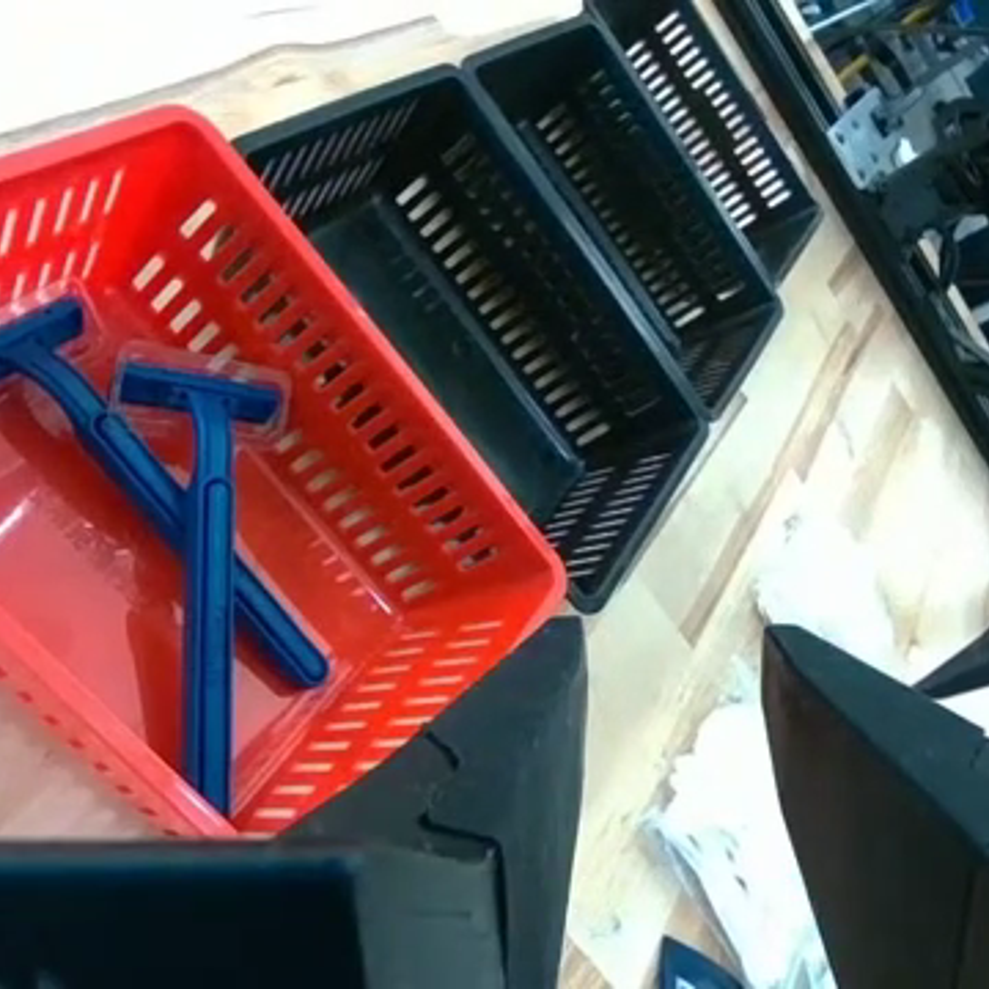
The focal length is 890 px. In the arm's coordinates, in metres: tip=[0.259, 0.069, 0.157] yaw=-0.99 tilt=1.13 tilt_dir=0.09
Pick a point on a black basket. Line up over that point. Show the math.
Black basket: at (443, 232)
Spot straight below the gripper: (163, 851)
Gap right in the image ≈ 0.034 m
Gap up in the image ≈ 0.217 m
Image right, in the arm's axes = (cos(yaw), sin(yaw)) = (cos(-0.99), sin(-0.99)) = (0.549, -0.836)
Image up, in the arm's axes = (-sin(yaw), cos(yaw)) = (0.836, 0.549)
Move = gap right * image right + gap up * image up = 0.034 * (0.549, -0.836) + 0.217 * (0.836, 0.549) = (0.200, 0.091) m
Target = tip + move = (0.259, 0.069) + (0.200, 0.091) = (0.459, 0.160) m
Length of the move = sqrt(0.200^2 + 0.091^2) = 0.220 m
Lined up before moving (within 0.02 m)? 0.220 >= 0.02, so no
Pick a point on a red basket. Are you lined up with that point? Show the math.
Red basket: at (127, 210)
Spot straight below the gripper: (163, 851)
Gap right in the image ≈ -0.061 m
Gap up in the image ≈ 0.131 m
Image right, in the arm's axes = (cos(yaw), sin(yaw)) = (cos(-0.99), sin(-0.99)) = (0.549, -0.836)
Image up, in the arm's axes = (-sin(yaw), cos(yaw)) = (0.836, 0.549)
Move = gap right * image right + gap up * image up = -0.061 * (0.549, -0.836) + 0.131 * (0.836, 0.549) = (0.076, 0.123) m
Target = tip + move = (0.259, 0.069) + (0.076, 0.123) = (0.335, 0.192) m
Length of the move = sqrt(0.076^2 + 0.123^2) = 0.145 m
Lined up (within 0.02 m)? 0.145 >= 0.02, so no
